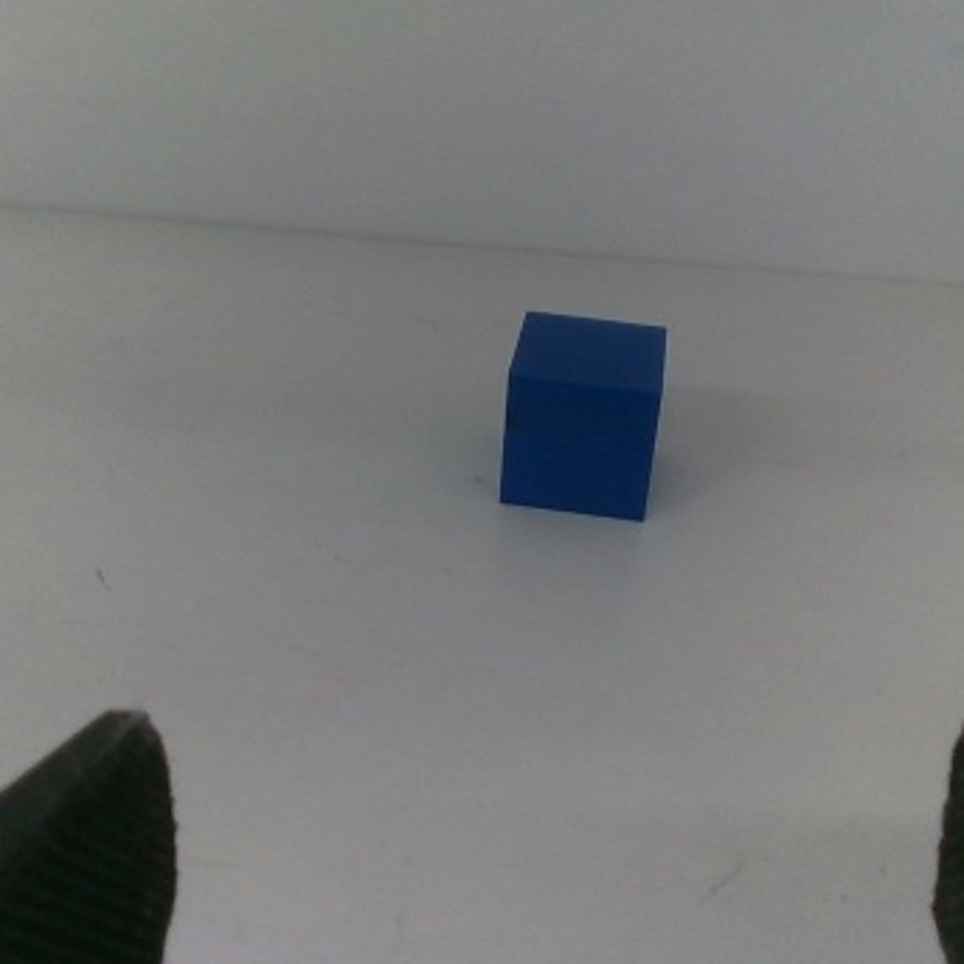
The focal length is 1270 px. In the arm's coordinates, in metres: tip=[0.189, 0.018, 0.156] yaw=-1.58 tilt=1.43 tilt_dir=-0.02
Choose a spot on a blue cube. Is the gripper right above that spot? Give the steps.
Blue cube: pixel (588, 363)
Spot straight below the gripper: below the image
Offset right in the image ≈ 0.029 m
Offset up in the image ≈ 0.303 m
Image right, in the arm's axes = (cos(yaw), sin(yaw)) = (cos(-1.58), sin(-1.58)) = (-0.009, -1.000)
Image up, in the arm's axes = (-sin(yaw), cos(yaw)) = (1.000, -0.009)
Move = offset right × image right + offset up × image up = 0.029 × (-0.009, -1.000) + 0.303 × (1.000, -0.009) = (0.303, -0.032) m
New position = tip + move = (0.189, 0.018) + (0.303, -0.032) = (0.492, -0.014) m
Distance to move = √(0.303² + (-0.032)²) = 0.305 m
Lined up (within 0.02 m)? 0.305 ≥ 0.02, so no
